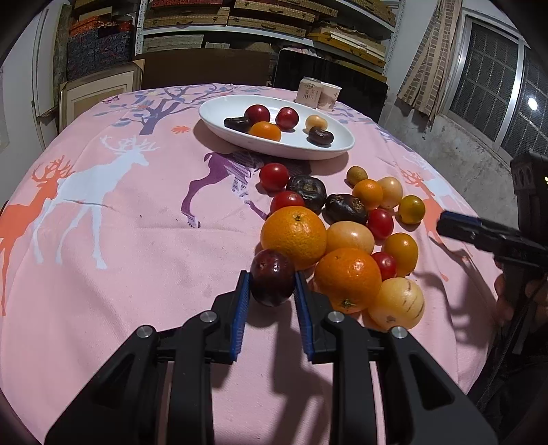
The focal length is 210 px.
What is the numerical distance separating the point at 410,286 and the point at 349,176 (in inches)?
7.03

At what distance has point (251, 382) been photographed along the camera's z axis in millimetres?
93

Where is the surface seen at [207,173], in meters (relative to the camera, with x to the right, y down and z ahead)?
(-0.070, -0.057, 0.220)

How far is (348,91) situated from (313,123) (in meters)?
1.384

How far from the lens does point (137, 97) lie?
0.404 meters

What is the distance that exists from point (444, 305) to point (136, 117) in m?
0.550

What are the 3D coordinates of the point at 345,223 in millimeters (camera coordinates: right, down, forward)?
(57, -2, 153)

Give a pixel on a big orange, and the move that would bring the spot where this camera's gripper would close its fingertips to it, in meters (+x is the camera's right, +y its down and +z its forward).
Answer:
(294, 236), offset (0.015, -0.028, 0.001)

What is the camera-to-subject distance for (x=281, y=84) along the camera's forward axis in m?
1.151

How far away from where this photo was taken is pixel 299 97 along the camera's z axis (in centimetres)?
51.4

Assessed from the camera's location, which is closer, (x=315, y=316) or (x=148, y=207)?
(x=315, y=316)

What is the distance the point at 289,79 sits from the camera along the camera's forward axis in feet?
3.730

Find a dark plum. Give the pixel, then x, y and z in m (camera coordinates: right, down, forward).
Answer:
(272, 281), at (0.001, 0.029, 0.107)

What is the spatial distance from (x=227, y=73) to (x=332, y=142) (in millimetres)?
1184

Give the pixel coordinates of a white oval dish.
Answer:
[219, 116]

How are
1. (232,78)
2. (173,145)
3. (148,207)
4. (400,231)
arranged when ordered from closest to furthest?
(148,207), (400,231), (173,145), (232,78)

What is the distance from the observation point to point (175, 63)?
911 mm

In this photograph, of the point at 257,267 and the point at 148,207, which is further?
the point at 148,207

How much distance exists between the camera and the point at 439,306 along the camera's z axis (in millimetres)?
141

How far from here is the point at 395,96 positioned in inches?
52.09
